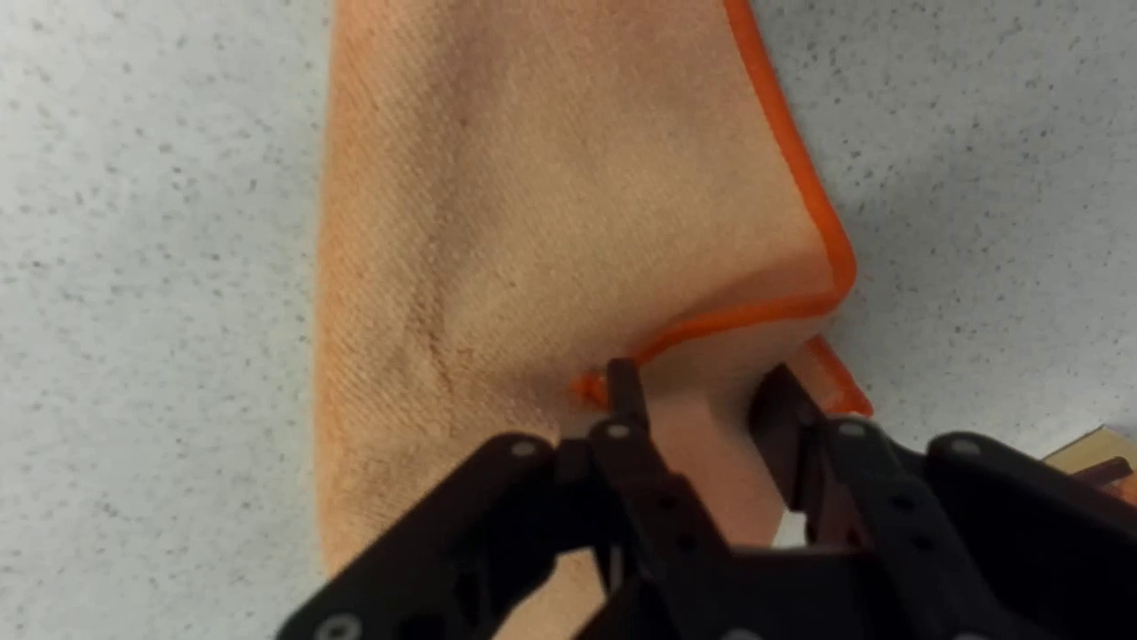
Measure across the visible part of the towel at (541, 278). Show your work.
True span ≈ 15.3 cm
Edges: (317, 286), (854, 269)
Span in the image = √((854 - 317)² + (286 - 269)²) = 537 px
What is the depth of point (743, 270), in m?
0.186
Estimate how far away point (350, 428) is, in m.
0.164
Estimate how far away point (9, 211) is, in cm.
14.1
